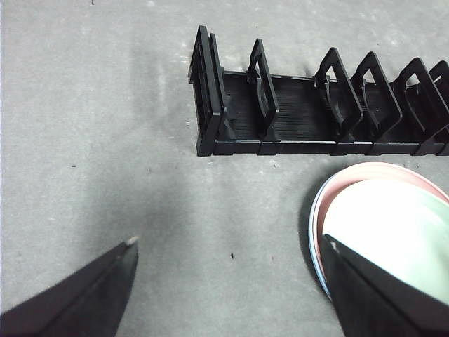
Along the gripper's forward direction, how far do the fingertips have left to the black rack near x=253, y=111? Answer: The approach-axis offset between the TCP and the black rack near x=253, y=111 is 29.3 centimetres.
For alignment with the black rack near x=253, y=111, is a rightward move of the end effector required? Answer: yes
